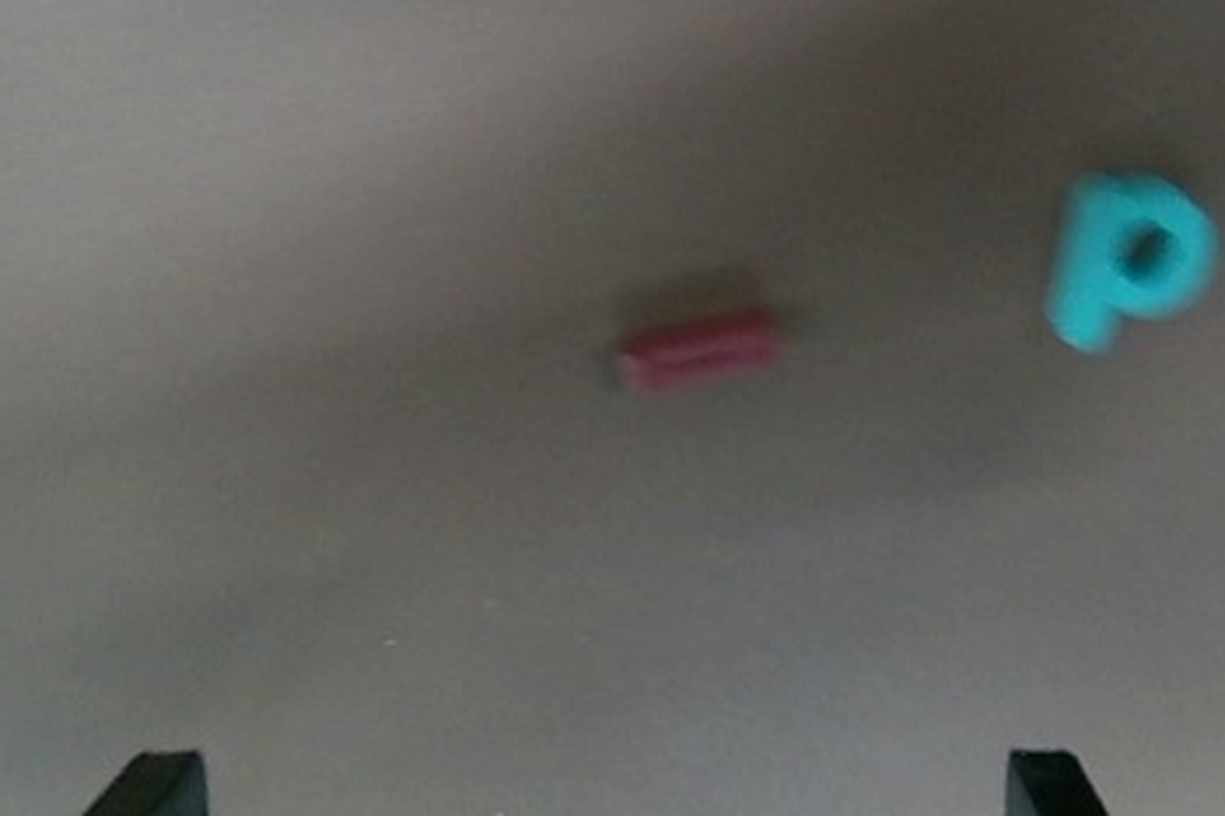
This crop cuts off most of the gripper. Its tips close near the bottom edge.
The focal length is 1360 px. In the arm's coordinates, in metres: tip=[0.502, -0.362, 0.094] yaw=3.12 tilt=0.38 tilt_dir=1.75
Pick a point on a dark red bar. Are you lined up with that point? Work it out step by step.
Dark red bar: pixel (736, 341)
Where the gripper would land: (596, 362)
Offset right in the picture ≈ 0.026 m
Offset up in the picture ≈ 0.007 m
Picture right, in the arm's axes = (cos(yaw), sin(yaw)) = (cos(3.12), sin(3.12)) = (-1.000, 0.022)
Picture up, in the arm's axes = (-sin(yaw), cos(yaw)) = (-0.022, -1.000)
Move = offset right × picture right + offset up × picture up = 0.026 × (-1.000, 0.022) + 0.007 × (-0.022, -1.000) = (-0.026, -0.006) m
Target = tip + move = (0.502, -0.362) + (-0.026, -0.006) = (0.476, -0.368) m
Length of the move = √((-0.026)² + (-0.006)²) = 0.027 m
Lined up (within 0.02 m)? 0.027 ≥ 0.02, so no
